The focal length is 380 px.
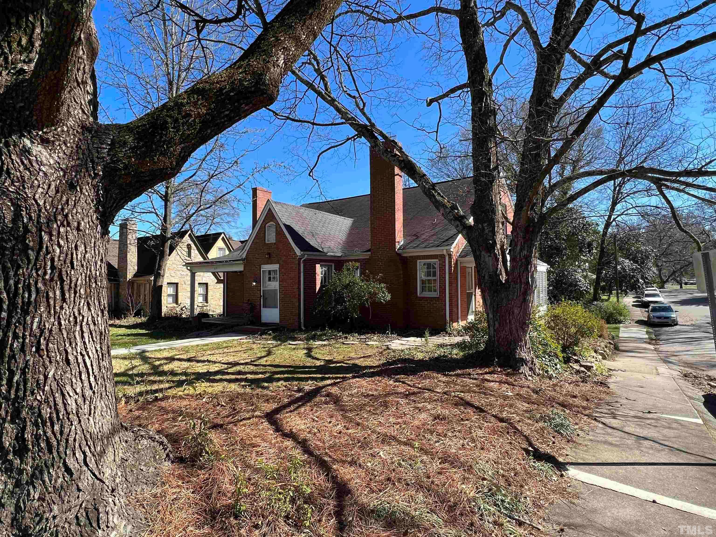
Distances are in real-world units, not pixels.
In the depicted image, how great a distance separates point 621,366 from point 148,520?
37.1 ft

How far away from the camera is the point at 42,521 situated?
2283mm

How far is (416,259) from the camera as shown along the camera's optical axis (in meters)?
14.7

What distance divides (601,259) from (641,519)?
84.9ft

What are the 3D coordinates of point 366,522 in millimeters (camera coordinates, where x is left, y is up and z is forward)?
(-62, -1888, 2803)

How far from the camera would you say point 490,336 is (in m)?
7.55

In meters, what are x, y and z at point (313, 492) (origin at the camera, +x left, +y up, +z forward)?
(0.36, -1.80, 3.03)

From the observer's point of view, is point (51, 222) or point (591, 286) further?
point (591, 286)

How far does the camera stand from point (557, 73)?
277 inches

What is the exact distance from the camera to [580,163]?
7.76 m

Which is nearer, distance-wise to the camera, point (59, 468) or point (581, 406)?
point (59, 468)

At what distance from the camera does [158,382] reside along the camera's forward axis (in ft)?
22.0

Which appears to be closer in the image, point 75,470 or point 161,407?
point 75,470

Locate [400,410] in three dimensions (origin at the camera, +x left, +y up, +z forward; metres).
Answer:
(-0.56, -1.87, 4.95)

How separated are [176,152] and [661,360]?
46.3 ft

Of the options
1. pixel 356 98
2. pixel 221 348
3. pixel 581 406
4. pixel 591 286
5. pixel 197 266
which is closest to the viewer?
pixel 581 406

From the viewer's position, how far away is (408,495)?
3.09 metres

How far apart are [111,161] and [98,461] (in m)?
2.11

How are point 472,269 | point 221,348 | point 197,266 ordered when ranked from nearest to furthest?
1. point 221,348
2. point 472,269
3. point 197,266

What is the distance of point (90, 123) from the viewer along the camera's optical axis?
273 centimetres

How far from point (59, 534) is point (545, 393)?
6271 mm

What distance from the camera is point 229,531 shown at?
2615 millimetres

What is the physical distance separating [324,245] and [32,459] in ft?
46.5
